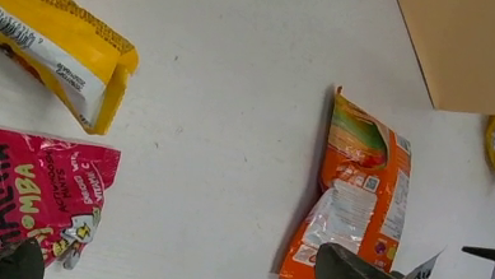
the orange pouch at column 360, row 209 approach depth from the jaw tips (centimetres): 17.8
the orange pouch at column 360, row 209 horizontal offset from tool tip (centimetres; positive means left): -14.5
